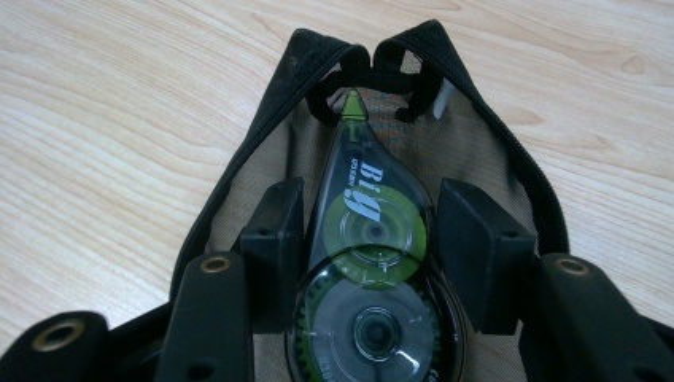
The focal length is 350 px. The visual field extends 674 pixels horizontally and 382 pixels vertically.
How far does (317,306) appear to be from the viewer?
0.261ft

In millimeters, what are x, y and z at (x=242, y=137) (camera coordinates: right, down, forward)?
(-53, -30, 195)

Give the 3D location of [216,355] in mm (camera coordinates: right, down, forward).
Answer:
(-16, 22, 46)

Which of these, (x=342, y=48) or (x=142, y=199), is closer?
(x=342, y=48)

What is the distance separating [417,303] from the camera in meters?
0.079

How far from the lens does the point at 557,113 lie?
0.190 metres

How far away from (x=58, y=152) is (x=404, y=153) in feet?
0.652

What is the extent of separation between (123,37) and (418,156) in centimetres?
21.0

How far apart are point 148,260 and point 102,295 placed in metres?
0.026

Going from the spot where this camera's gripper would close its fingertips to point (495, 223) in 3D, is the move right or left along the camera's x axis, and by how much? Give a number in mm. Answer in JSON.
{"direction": "right", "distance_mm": 25}

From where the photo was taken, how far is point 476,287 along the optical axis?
7.6cm

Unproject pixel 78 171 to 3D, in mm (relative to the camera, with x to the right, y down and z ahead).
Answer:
(-146, -11, 194)

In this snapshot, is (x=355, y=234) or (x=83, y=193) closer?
(x=355, y=234)

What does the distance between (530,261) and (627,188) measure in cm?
14.8

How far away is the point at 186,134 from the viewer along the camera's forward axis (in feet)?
0.651

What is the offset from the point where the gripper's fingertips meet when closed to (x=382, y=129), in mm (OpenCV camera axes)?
(16, -40, 77)

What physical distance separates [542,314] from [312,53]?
111 millimetres

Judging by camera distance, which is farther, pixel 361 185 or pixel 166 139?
pixel 166 139

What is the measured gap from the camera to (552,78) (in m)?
0.198

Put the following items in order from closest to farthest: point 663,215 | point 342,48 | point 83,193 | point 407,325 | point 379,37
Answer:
1. point 407,325
2. point 342,48
3. point 663,215
4. point 83,193
5. point 379,37

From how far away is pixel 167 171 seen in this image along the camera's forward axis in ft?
0.624

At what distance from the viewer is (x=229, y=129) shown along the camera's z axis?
0.649ft

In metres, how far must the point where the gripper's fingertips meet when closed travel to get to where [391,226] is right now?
0.027

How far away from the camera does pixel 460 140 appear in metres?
0.179

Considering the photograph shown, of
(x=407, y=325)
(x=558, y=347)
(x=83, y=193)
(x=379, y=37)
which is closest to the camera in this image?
(x=558, y=347)

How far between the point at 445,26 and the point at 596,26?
91 millimetres

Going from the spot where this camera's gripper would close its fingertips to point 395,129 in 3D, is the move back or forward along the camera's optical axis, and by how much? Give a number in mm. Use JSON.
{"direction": "forward", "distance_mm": 77}
